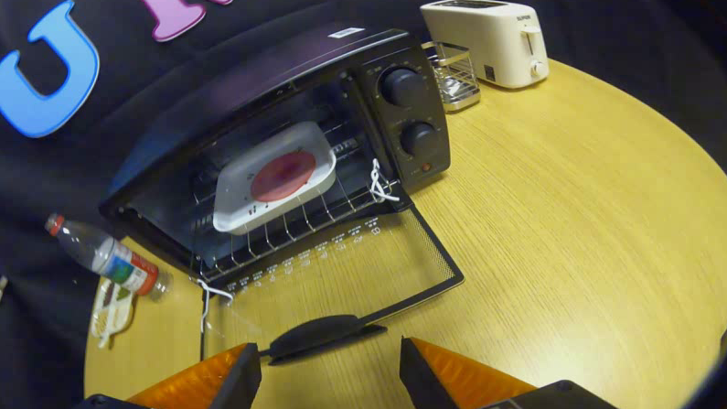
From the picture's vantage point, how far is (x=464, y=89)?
0.426m

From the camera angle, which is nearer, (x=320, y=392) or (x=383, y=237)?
(x=320, y=392)

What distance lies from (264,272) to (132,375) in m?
0.297

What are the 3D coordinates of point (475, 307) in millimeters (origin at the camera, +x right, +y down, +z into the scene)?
(101, 101, 231)

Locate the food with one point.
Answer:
[282,176]

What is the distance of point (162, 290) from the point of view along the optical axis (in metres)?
0.348

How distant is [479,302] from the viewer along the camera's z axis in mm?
233

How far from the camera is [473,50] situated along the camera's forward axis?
15.50 inches

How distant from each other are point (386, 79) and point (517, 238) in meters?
0.209

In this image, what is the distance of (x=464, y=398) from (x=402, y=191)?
0.231 m

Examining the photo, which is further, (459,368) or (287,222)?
(287,222)

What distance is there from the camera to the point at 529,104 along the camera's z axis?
1.320 feet

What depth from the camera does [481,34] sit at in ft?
1.141

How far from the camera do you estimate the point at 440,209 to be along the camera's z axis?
321 mm

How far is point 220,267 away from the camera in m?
0.301

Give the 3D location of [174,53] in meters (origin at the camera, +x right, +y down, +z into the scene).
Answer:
(-0.349, -0.346, 0.405)

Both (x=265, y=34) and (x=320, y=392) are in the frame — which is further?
(x=265, y=34)

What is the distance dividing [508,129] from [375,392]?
40.6 cm
